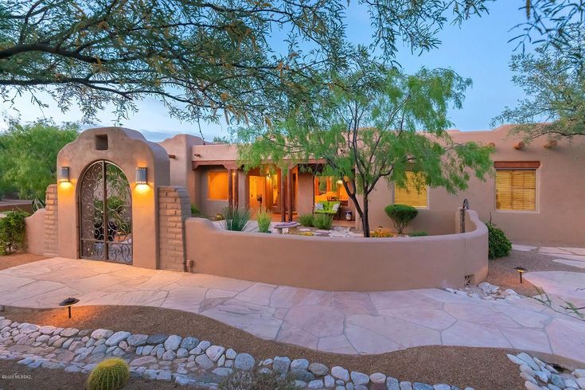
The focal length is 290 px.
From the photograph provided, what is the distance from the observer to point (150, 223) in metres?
6.09

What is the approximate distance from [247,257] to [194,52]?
3.70 meters

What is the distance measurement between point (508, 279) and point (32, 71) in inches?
345

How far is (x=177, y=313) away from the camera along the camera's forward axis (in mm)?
4121

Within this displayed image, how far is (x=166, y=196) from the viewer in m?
6.05

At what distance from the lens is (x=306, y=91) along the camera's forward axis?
360cm

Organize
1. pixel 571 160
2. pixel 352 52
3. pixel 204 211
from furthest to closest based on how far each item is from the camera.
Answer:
pixel 204 211, pixel 571 160, pixel 352 52

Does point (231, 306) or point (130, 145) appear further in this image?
point (130, 145)

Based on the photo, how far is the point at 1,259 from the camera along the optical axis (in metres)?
7.15

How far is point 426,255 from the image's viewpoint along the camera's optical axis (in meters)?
5.11

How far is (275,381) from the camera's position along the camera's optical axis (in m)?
2.37

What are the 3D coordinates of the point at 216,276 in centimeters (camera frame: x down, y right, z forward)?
(160, -150, 572)

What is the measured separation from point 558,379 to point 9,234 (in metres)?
10.9

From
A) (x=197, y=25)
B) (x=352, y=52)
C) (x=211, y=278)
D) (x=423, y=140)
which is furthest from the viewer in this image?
(x=423, y=140)

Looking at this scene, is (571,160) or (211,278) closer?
(211,278)

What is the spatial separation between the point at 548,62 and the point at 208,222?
362 inches

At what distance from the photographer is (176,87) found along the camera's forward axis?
383 cm

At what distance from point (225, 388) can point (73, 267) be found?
19.3 feet

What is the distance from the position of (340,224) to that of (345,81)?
28.9 ft

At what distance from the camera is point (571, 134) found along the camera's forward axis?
8.41 m

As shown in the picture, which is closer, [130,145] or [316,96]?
[316,96]

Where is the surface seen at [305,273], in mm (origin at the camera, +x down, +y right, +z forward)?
(1381, 224, 5145)

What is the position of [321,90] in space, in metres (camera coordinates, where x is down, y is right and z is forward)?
(-1.43, 0.39, 3.98)
